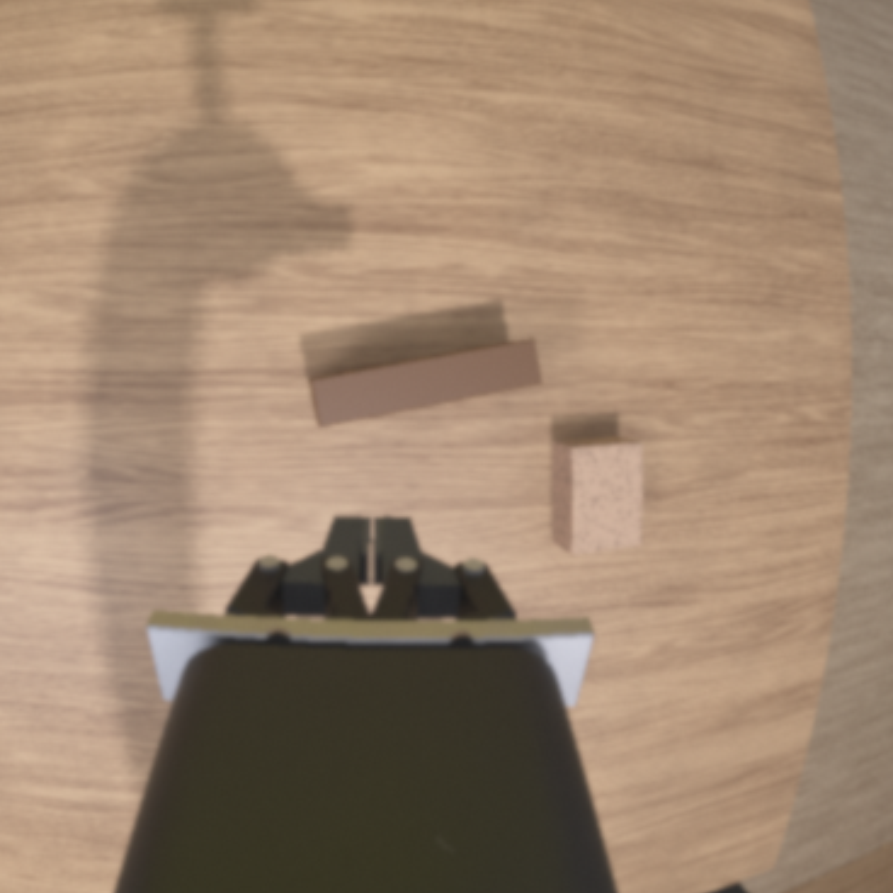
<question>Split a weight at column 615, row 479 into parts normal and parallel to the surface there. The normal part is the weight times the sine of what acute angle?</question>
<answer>roughly 90 degrees</answer>
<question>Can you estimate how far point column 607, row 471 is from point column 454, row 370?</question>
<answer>roughly 112 mm</answer>
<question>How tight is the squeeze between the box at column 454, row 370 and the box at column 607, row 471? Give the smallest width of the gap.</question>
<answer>roughly 43 mm</answer>
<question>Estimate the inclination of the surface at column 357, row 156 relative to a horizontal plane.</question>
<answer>roughly 0 degrees</answer>
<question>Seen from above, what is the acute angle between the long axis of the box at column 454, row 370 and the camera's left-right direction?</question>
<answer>roughly 10 degrees</answer>
